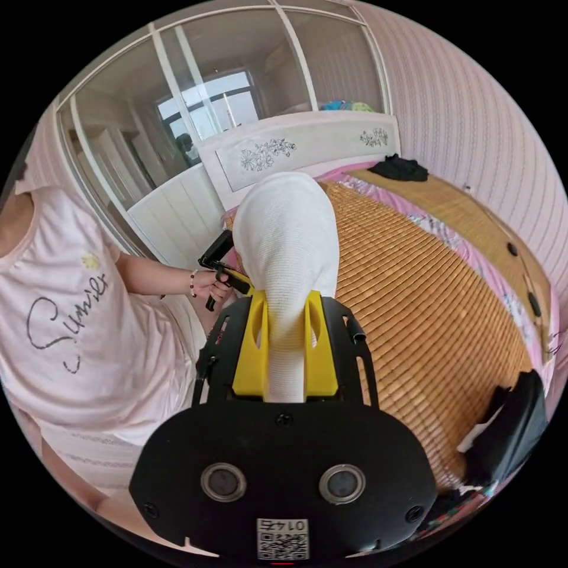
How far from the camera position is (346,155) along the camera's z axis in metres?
1.171

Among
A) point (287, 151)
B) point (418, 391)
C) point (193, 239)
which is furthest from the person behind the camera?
point (193, 239)

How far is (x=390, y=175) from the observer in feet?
3.417

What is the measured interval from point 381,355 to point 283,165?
4.639ft

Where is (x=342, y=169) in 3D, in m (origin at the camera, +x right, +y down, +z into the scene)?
(0.529, -1.085, 1.211)

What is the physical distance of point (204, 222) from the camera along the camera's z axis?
140.7 cm

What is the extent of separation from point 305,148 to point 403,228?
102.5 centimetres

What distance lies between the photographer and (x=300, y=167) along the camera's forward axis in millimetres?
1167

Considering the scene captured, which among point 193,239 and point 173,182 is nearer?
point 173,182

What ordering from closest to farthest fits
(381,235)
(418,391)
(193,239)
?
(418,391) < (381,235) < (193,239)

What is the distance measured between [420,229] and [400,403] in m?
0.811

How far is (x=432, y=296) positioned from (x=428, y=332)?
148mm

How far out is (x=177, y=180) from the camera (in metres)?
1.054

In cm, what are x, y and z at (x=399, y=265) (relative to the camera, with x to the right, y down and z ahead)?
(46.0, -9.9, 56.9)

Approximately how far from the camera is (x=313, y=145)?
3.479ft

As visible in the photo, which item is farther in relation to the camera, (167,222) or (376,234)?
(167,222)

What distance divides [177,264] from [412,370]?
2048 millimetres

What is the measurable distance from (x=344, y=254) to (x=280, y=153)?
1038 millimetres

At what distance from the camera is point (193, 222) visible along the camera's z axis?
4.483ft

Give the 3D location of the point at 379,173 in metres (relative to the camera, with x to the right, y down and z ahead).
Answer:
(0.835, -1.018, 1.099)

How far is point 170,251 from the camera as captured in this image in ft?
4.866

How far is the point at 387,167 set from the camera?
3.576 ft

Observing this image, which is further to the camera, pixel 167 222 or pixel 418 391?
pixel 167 222
